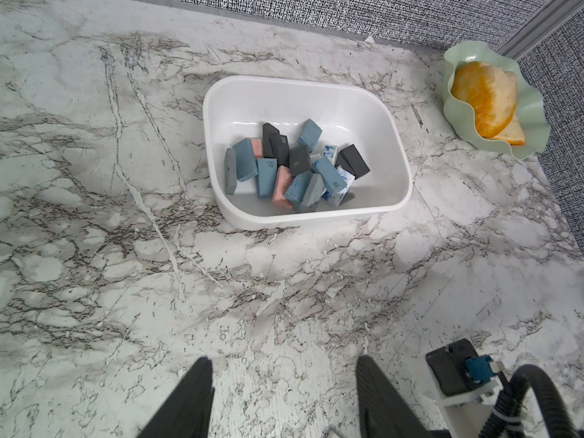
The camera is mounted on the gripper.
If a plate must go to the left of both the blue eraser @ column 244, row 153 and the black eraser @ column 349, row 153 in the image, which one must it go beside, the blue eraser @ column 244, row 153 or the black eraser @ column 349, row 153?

The blue eraser.

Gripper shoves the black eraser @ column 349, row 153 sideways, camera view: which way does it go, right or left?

Right.

